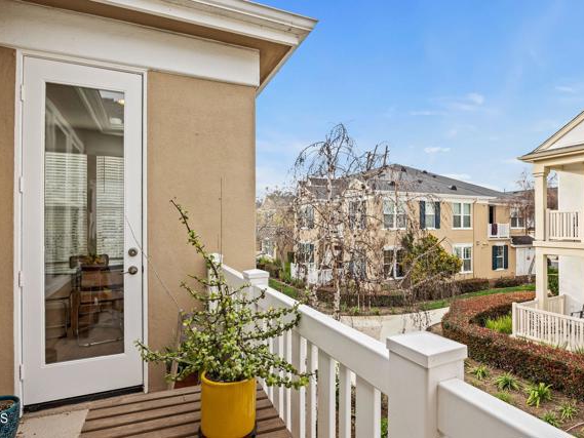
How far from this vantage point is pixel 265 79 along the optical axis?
386 centimetres

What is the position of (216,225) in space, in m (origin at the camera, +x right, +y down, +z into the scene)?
(-0.70, 0.06, 3.06)

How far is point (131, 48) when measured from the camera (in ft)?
9.04

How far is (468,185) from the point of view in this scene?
16.8m

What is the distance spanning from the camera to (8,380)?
2.34 m

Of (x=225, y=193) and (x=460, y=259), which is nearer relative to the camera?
(x=225, y=193)

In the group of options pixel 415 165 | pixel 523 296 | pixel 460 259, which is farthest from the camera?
pixel 460 259

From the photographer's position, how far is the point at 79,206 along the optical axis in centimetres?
259

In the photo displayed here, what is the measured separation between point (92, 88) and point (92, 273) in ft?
4.83

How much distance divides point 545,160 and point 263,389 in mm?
9397

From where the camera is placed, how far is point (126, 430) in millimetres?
1300

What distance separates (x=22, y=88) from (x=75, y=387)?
225cm

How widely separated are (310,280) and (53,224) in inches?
133

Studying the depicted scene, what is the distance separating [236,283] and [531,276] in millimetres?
18046

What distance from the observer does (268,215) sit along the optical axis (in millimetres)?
8704

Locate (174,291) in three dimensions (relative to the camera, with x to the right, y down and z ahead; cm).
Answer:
(-102, 63, 286)

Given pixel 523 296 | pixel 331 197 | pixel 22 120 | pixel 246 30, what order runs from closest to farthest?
pixel 22 120 < pixel 246 30 < pixel 331 197 < pixel 523 296

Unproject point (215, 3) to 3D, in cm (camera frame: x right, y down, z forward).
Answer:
(-63, -177, 272)

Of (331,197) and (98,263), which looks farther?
(331,197)

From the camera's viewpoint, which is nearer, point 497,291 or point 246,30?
point 246,30

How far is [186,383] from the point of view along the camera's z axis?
2745 mm

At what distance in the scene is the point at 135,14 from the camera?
104 inches

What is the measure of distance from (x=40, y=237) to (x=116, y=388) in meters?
1.30
